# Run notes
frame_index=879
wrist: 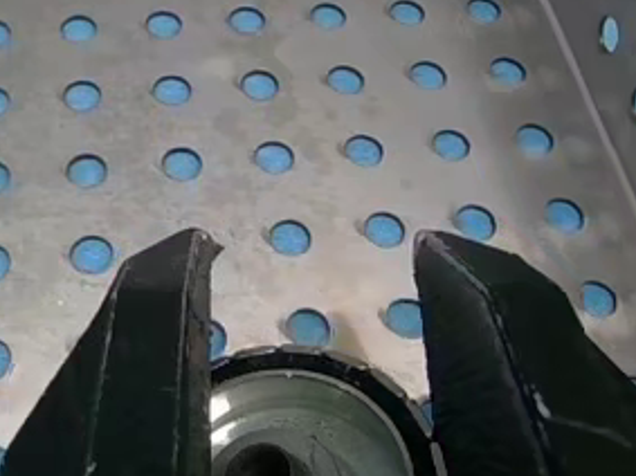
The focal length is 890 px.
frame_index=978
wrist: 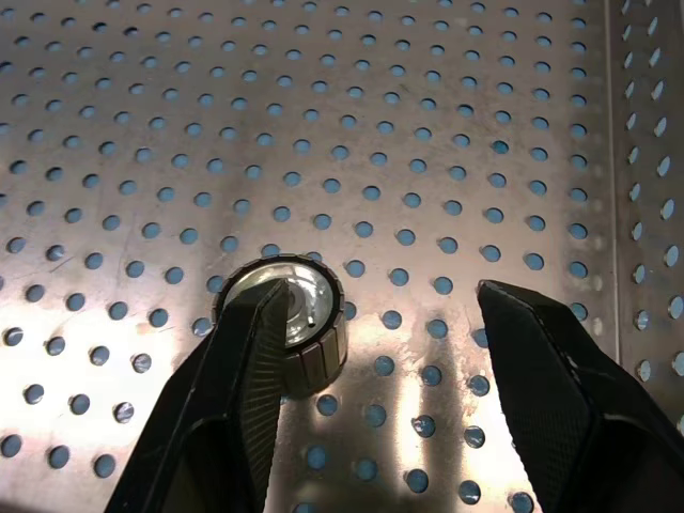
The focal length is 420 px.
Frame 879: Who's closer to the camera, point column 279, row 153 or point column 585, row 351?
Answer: Point column 585, row 351
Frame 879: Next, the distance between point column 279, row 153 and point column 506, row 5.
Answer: 2.5 inches
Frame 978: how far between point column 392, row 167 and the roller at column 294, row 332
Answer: 3.6 inches
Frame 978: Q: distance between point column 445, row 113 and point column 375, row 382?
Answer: 4.9 inches
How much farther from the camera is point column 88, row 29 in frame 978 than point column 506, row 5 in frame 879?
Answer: 1.3 inches
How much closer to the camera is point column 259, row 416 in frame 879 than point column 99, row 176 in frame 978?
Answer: 3.5 inches
